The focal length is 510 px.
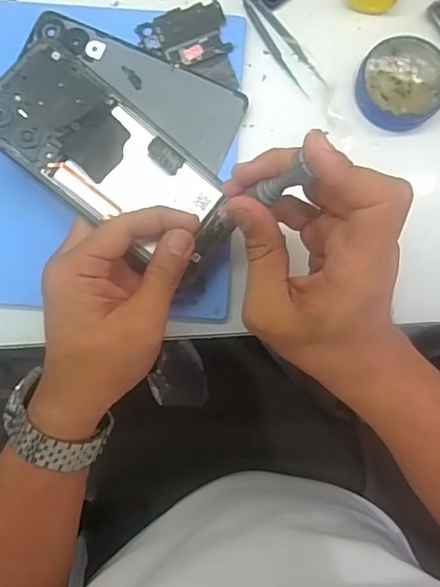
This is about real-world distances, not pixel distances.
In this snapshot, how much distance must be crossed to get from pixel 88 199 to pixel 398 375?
0.209m

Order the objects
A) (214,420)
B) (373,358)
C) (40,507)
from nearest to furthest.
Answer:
(373,358)
(40,507)
(214,420)

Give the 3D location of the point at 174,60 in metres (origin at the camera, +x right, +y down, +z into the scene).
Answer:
(-0.033, -0.168, 0.365)

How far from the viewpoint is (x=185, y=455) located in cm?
49.7

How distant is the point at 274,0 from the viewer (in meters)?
0.377

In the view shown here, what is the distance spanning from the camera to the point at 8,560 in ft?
1.023

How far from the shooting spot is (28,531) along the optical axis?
0.313 metres

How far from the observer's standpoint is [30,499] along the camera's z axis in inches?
12.14

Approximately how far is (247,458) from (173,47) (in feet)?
1.241

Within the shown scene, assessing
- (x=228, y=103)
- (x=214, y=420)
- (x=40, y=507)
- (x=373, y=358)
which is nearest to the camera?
(x=373, y=358)

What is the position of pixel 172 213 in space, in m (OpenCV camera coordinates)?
(-0.029, -0.048, 0.306)

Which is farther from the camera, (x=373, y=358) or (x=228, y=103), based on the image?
(x=228, y=103)

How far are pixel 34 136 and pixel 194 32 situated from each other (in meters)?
0.147

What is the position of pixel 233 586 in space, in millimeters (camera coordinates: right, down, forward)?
(8, 173, 304)

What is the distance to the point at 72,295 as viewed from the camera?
0.280 meters

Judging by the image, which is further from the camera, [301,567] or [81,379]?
[301,567]

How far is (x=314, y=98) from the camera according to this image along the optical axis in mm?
371

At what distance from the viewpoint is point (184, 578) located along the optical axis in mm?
313

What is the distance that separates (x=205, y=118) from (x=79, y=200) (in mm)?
113

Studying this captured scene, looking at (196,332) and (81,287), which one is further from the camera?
(196,332)

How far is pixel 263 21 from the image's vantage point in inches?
14.78

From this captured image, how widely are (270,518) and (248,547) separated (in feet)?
0.121

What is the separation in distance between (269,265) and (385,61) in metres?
0.213
